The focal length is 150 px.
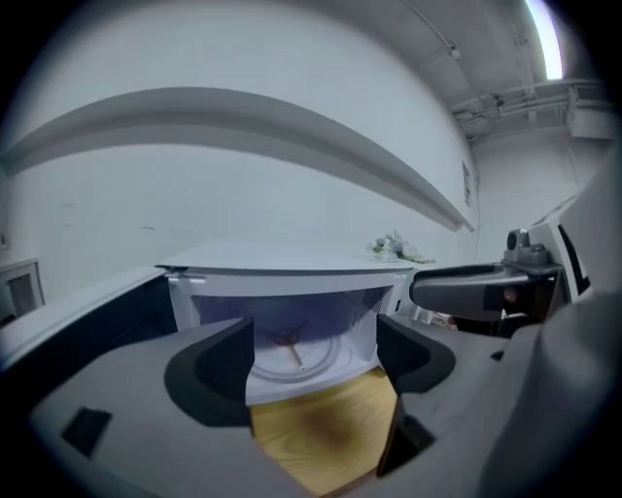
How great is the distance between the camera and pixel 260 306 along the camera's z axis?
39.4 cm

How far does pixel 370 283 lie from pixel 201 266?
0.202 m

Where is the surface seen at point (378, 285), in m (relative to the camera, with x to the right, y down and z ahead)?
(0.098, 0.057, 0.204)

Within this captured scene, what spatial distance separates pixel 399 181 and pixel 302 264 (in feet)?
3.391

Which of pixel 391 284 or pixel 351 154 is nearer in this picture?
pixel 391 284

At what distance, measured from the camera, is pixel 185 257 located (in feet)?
0.401

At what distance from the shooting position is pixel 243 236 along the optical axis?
54.4 cm

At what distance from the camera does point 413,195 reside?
3.130ft

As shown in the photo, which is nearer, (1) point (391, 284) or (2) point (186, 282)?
(2) point (186, 282)

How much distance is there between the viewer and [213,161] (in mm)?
458

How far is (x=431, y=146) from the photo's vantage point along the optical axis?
0.792 m

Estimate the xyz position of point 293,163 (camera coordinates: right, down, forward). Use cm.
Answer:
(-8.3, -36.6, 58.7)

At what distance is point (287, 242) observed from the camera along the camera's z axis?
2.020 feet

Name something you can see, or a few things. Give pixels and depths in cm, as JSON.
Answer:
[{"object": "turntable plate", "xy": [311, 363], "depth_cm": 24.3}]

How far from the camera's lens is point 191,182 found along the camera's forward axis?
0.437 meters

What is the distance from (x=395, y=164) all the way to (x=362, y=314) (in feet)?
2.649

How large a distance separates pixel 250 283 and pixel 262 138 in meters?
0.647

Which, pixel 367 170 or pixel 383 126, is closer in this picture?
pixel 383 126
